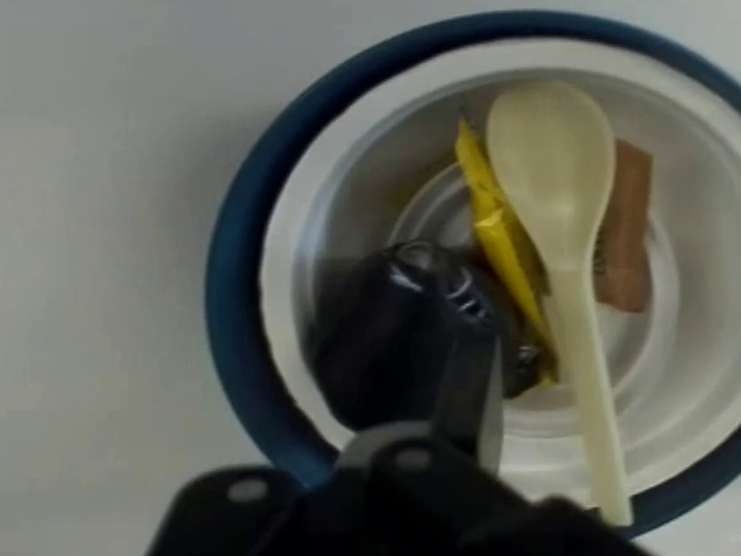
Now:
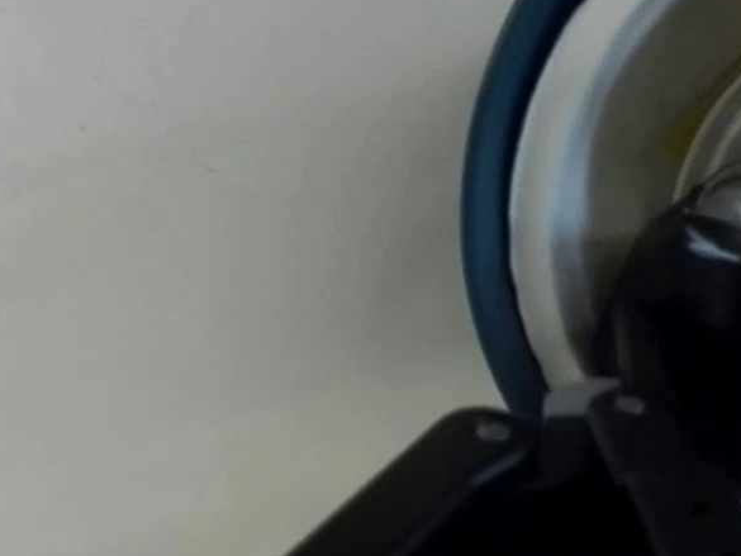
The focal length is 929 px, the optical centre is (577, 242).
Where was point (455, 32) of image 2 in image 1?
[243, 95]
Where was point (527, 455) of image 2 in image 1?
on the gripper
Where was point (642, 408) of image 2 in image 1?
on the gripper
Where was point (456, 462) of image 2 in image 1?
on the gripper
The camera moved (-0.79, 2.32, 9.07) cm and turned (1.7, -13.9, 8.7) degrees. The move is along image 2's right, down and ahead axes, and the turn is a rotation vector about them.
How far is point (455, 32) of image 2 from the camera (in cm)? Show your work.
Same point in image 1: (243, 95)
Lens distortion: small
Corrected for the turn = (243, 95) rotated by (-1.7, 13.9, -8.7) degrees = (466, 163)
Disparity in y = 163 - 32 = 131 px
Pixels from centre = 163 - 242 = -79 px
Depth = (focal length · move down - pixels from centre · move ahead) / disparity = (929 · 2.32 - (-79) · 9.07) / 131 = (2155.28 - (-716.53)) / 131 = 2871.81 / 131 = 21.9 cm
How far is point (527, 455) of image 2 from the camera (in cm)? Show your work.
Same point in image 1: it moves with the camera, so can't triangulate
Estimated depth ≈ 11.6 cm
